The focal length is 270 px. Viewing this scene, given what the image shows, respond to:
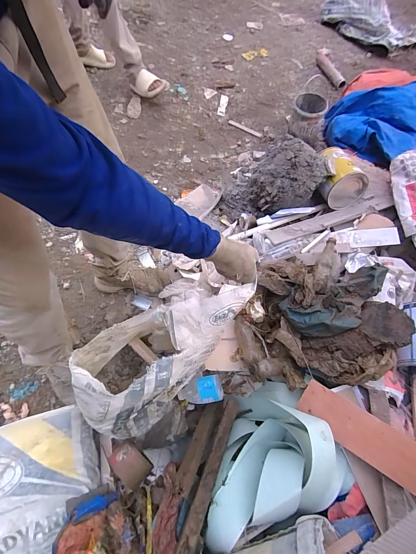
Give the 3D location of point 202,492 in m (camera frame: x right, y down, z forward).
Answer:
(-0.013, 0.540, 0.632)

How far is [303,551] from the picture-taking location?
0.477 meters

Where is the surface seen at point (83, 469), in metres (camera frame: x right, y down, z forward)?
(-0.350, 0.546, 0.733)

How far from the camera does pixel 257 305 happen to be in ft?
2.946

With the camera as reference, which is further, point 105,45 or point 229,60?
point 229,60

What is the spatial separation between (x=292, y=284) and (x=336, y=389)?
34.3 cm

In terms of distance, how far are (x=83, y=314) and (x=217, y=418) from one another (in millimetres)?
623

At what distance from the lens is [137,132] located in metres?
1.536

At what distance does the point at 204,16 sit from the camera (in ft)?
6.706

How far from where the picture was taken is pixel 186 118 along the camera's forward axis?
1.586 meters

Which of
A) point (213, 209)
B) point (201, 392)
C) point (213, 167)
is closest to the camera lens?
point (201, 392)

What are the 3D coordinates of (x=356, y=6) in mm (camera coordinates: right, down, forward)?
(1049, -1885, 1922)

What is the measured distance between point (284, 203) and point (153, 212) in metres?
0.858

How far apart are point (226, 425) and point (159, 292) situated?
528mm

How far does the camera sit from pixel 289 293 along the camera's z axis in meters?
0.877

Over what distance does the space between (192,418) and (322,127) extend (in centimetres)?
165.1

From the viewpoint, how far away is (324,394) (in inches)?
27.89

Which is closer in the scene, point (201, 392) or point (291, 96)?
point (201, 392)

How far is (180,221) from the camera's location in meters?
0.427

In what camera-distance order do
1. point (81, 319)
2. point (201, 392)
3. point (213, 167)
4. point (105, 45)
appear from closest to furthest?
point (201, 392) < point (81, 319) < point (213, 167) < point (105, 45)

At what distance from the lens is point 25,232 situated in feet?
1.619

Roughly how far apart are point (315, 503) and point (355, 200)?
1083mm

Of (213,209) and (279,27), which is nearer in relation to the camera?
(213,209)
